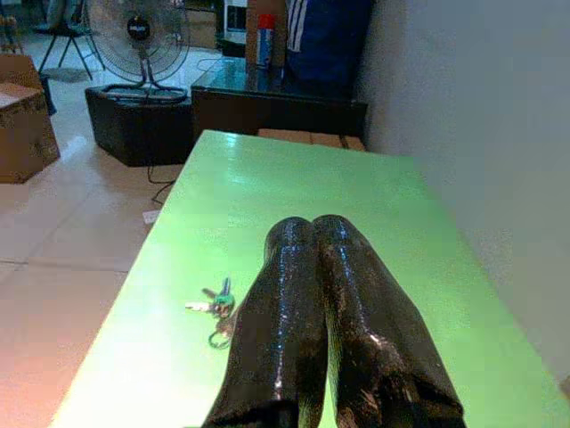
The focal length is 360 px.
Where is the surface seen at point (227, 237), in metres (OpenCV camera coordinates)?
(-0.077, 0.033, 0.477)

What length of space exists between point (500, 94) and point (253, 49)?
1.008 metres

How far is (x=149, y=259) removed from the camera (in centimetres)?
43.0

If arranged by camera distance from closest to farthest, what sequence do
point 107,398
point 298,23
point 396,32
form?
point 107,398
point 396,32
point 298,23

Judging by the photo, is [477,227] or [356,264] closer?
[356,264]

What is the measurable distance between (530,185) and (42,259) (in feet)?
4.151

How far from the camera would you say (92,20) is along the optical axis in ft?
4.586

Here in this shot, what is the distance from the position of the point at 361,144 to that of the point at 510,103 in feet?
1.850

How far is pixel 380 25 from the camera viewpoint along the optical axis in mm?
989

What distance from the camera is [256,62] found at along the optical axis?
50.95 inches

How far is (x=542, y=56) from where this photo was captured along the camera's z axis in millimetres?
401

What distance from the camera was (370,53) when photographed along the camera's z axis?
1075mm

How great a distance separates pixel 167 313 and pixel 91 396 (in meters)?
0.096

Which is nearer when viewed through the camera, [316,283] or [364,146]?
[316,283]

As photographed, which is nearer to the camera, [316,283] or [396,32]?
[316,283]

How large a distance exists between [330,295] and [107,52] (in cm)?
171.8

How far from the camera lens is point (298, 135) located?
40.29 inches

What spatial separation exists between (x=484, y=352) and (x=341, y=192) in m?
0.316

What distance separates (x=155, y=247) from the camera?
44.7 centimetres

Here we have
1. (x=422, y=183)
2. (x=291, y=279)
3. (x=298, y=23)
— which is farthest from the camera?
(x=298, y=23)

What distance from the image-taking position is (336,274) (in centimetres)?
7.2

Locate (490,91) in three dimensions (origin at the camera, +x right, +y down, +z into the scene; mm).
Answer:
(280, -166, 491)

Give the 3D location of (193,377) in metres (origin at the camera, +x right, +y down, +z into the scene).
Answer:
(-0.081, 0.144, 0.314)
